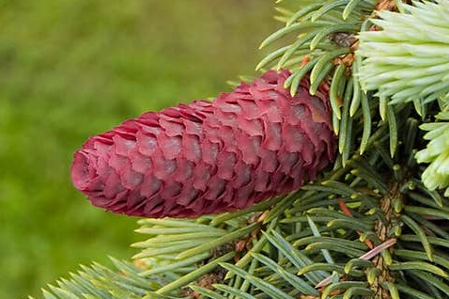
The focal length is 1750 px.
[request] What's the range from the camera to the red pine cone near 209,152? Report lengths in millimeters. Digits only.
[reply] 395
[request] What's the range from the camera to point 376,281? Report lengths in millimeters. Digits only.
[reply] 412
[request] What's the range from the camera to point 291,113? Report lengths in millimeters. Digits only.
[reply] 405
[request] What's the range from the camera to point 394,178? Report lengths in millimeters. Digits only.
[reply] 423
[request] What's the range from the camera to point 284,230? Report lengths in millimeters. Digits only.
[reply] 431
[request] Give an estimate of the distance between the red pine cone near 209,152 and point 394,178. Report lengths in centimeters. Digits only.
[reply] 5.3
